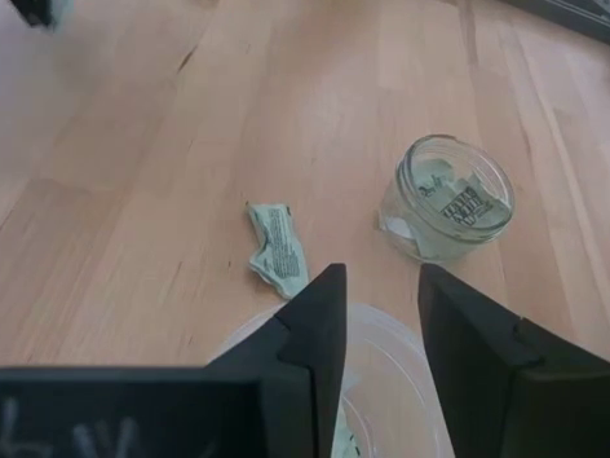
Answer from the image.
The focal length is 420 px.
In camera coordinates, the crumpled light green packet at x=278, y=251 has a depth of 0.232 meters.
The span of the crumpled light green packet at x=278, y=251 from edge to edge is 0.026 meters.
